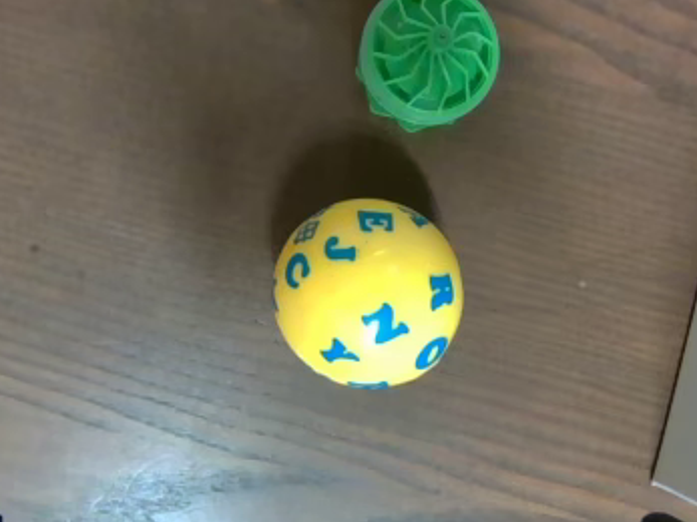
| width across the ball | 2.4 inches |
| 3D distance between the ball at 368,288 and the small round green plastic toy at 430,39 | 4.0 inches |
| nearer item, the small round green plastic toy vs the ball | the ball |
